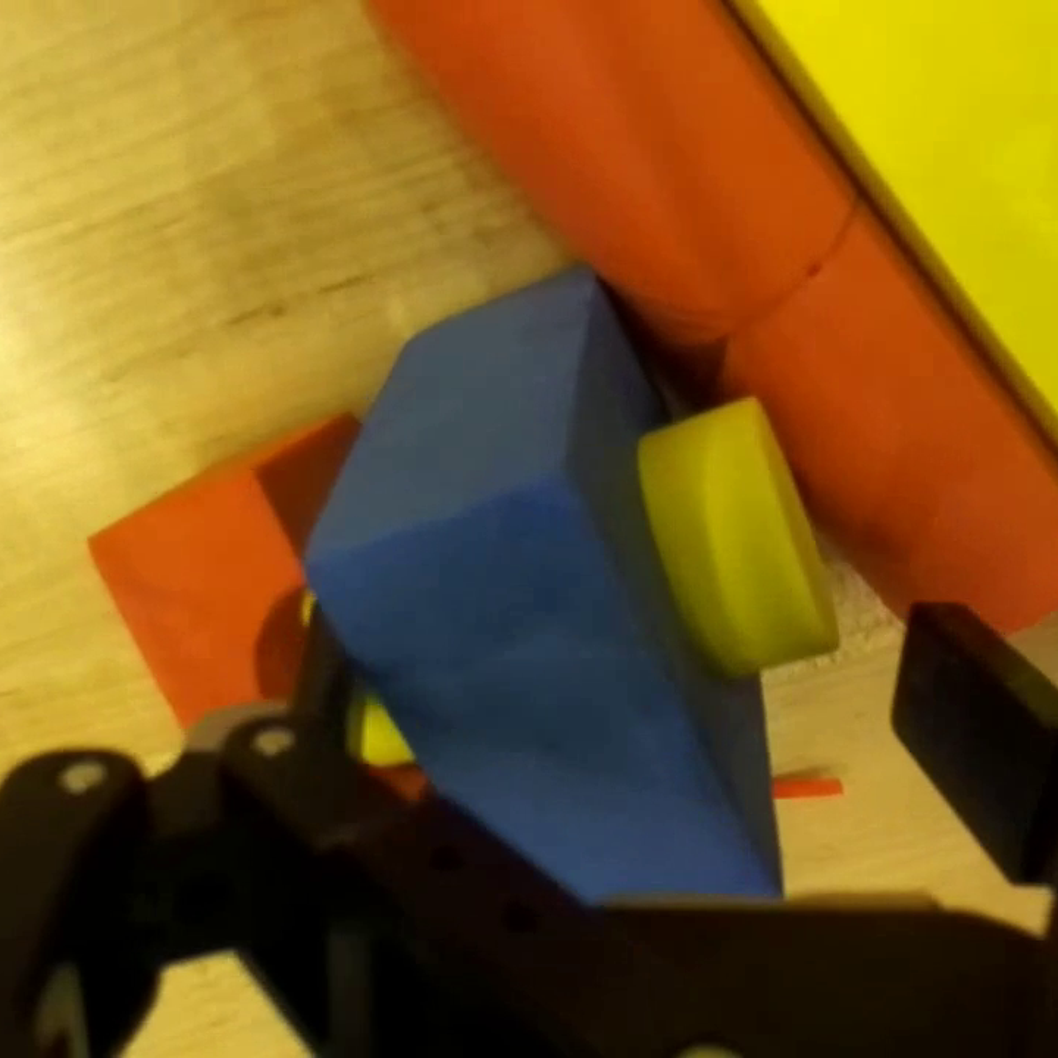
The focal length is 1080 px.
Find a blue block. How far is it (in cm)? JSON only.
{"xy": [526, 634], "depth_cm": 13.4}
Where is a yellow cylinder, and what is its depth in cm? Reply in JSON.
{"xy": [739, 537], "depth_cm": 14.5}
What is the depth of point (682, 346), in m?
0.17
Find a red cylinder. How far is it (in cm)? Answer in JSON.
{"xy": [908, 454], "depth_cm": 16.9}
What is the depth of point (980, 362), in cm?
16.6
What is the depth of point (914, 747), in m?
0.16
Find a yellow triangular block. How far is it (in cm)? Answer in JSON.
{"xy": [1027, 193], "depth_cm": 14.9}
